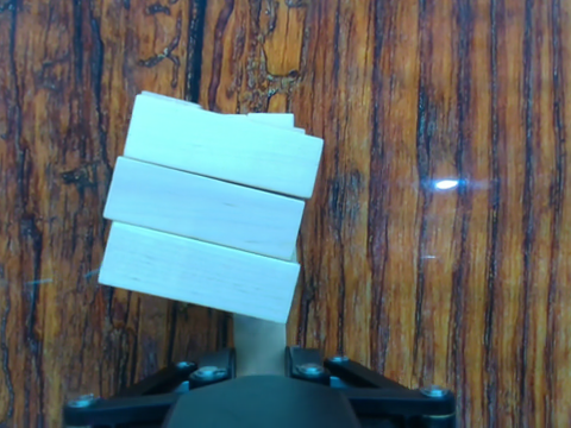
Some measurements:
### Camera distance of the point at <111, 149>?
11.4 inches

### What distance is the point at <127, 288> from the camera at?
8.2 inches

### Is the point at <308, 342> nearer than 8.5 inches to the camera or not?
no

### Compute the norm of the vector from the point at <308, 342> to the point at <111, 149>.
6.1 inches

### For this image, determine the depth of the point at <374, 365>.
12.2 inches

